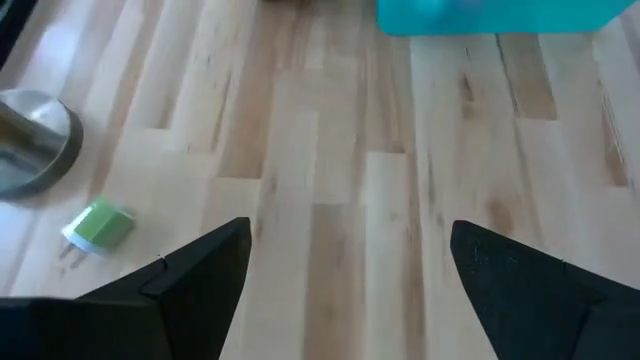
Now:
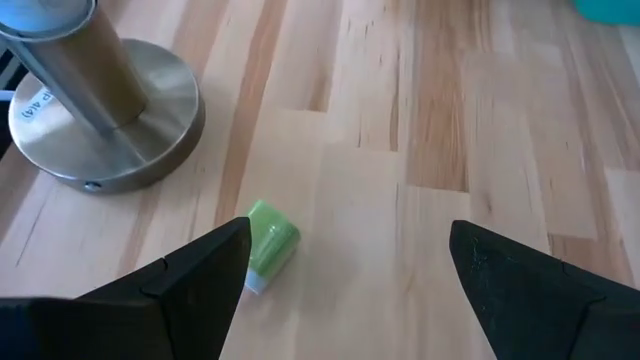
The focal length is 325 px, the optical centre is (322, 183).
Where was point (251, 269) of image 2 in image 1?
[81, 237]
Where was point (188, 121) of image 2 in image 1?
[63, 146]
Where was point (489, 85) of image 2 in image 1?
[294, 96]
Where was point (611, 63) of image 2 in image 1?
[395, 68]
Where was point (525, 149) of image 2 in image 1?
[310, 143]
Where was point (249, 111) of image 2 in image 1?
[114, 134]
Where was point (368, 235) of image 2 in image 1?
[185, 214]
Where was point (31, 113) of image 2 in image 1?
out of view
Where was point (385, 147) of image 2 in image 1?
[206, 151]
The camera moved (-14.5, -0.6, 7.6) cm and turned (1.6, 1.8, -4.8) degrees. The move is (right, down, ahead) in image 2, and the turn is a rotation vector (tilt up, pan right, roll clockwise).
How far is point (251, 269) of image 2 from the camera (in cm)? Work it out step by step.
Match in image 1: (81, 237)
Lens distortion: small
With the camera's turn undone = (81, 237) rotated by (-1.6, -1.8, 4.8) degrees = (60, 226)
Shift in x = 60 - 251 = -191 px
Pixels from centre = 60 - 322 = -262 px
Depth = (focal length * move right - pixels from centre * move ahead) / shift = (325 * (-14.5) - (-262) * 7.6) / (-191) = (-4712.5 - (-1991.2)) / (-191) = -2721.3 / (-191) = 14.2 cm
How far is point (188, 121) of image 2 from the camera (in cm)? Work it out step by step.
Match in image 1: (63, 146)
Lens distortion: small
With the camera's turn undone = (63, 146) rotated by (-1.6, -1.8, 4.8) degrees = (51, 132)
Shift in x = 51 - 188 = -137 px
Pixels from centre = 51 - 322 = -271 px
Depth = (focal length * move right - pixels from centre * move ahead) / shift = (325 * (-14.5) - (-271) * 7.6) / (-137) = (-4712.5 - (-2059.6)) / (-137) = -2652.9 / (-137) = 19.4 cm
